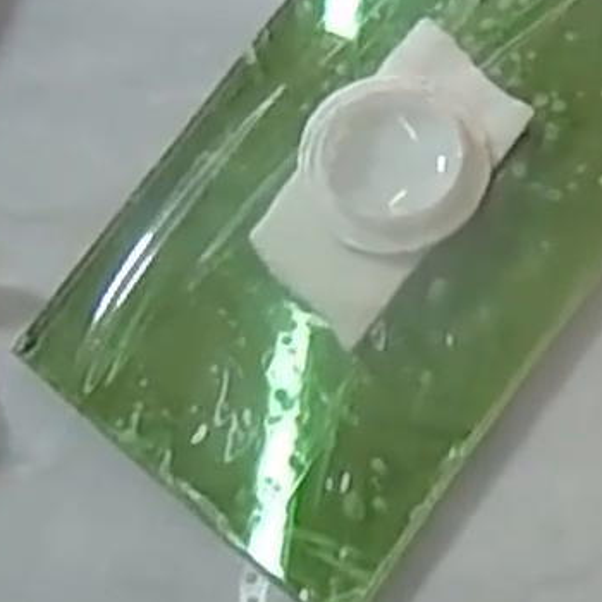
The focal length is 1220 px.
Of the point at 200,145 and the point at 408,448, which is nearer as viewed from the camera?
the point at 408,448

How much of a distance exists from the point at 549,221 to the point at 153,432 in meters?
0.065

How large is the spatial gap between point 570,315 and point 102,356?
0.227 feet

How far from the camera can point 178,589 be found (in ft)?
0.575

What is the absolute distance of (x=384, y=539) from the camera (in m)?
0.169

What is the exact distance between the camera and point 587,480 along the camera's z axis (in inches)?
6.67

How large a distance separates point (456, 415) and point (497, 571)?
0.87 inches

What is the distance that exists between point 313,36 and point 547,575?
90 millimetres

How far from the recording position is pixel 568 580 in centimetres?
16.7

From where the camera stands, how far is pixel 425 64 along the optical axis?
18.6 centimetres

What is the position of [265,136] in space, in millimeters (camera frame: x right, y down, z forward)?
(-5, -26, 190)

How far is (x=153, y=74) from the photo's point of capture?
7.95 inches

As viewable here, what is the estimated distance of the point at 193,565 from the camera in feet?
0.577

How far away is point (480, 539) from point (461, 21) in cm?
8.0

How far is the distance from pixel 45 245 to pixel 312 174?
0.146 ft

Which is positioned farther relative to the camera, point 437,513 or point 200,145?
point 200,145

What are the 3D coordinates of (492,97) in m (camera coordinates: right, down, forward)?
(0.029, -0.031, 0.184)

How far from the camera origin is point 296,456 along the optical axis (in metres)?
0.174

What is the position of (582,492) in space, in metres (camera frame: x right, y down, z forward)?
(0.039, 0.027, 0.169)

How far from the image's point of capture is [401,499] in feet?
0.560
